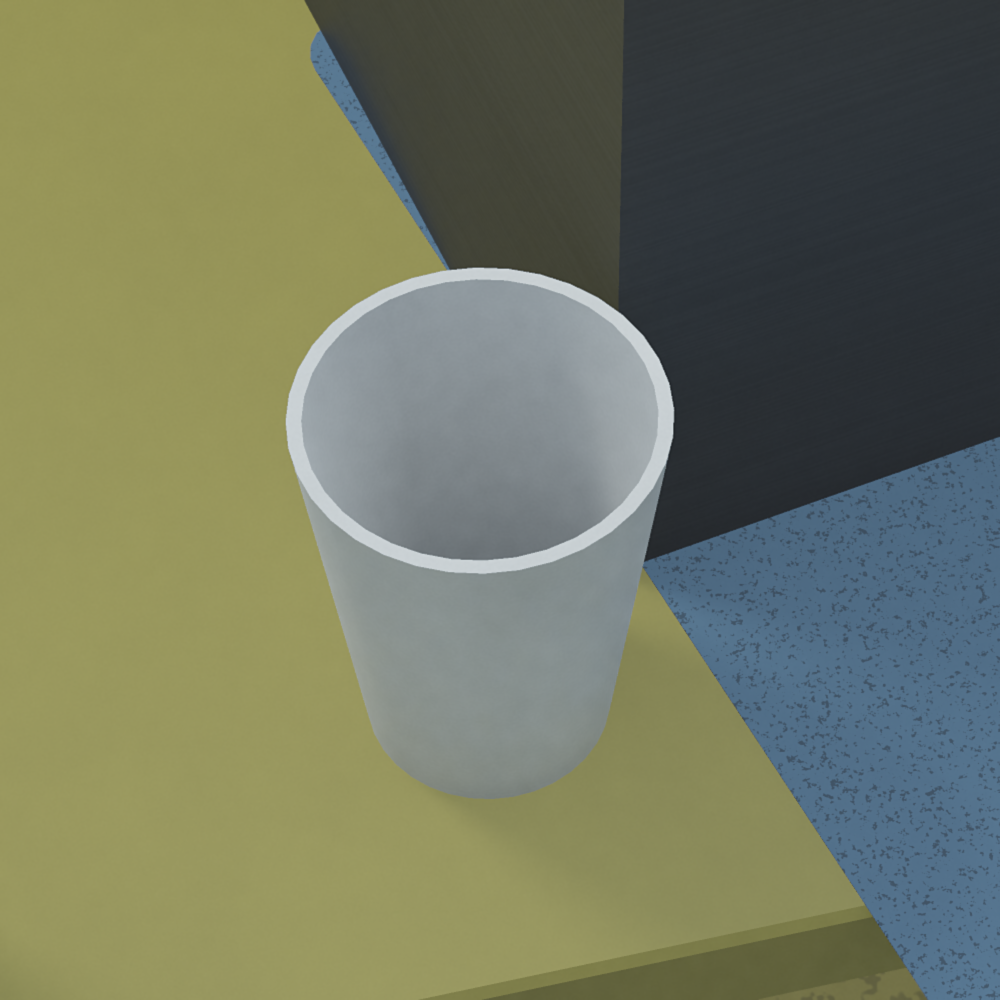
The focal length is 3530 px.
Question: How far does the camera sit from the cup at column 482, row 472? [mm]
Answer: 756 millimeters.

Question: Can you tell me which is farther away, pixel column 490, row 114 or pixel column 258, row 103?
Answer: Pixel column 258, row 103.

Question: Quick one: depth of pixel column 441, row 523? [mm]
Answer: 765 millimeters.

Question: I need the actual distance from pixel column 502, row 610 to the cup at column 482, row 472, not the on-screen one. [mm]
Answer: 76 millimeters.

